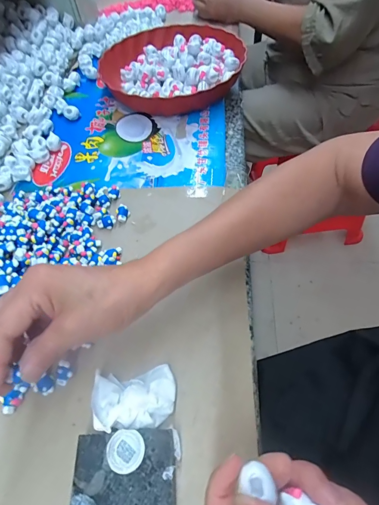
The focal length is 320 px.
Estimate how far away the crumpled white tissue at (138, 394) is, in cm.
26.9
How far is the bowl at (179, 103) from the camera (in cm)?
56.1
